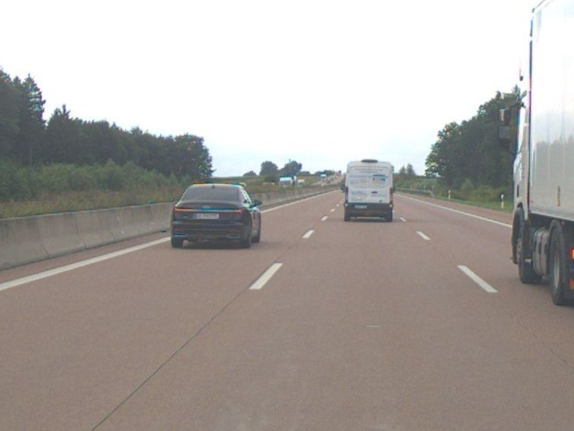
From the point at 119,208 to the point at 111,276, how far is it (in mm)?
13524

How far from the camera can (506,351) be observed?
39.4 feet

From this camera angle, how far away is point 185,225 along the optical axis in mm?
27736

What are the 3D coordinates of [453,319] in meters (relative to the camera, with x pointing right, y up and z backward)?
(1.92, -1.15, -14.87)

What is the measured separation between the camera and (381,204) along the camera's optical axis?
167 feet

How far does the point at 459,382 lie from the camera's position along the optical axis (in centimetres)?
1019

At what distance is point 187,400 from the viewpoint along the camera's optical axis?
9.37 metres

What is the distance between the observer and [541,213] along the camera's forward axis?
1851cm

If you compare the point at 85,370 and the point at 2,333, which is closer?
the point at 85,370

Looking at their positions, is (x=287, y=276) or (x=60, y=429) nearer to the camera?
(x=60, y=429)

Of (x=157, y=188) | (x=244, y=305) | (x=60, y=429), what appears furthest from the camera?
(x=157, y=188)

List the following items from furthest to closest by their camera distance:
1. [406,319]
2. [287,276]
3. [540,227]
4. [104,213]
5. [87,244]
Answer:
[104,213] → [87,244] → [287,276] → [540,227] → [406,319]

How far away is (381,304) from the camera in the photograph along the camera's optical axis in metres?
16.7

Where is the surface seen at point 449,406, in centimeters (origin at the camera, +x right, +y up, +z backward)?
(113, -127, -899)

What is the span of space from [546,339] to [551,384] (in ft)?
9.96

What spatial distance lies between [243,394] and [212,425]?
47.5 inches

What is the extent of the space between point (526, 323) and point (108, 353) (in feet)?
16.5

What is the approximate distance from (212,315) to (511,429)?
733 cm

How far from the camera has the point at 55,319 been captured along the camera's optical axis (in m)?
14.7

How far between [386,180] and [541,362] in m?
39.7

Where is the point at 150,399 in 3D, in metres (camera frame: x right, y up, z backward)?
(-0.97, -1.25, -9.40)

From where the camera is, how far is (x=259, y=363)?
11089 mm

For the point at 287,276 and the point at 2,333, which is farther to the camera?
the point at 287,276
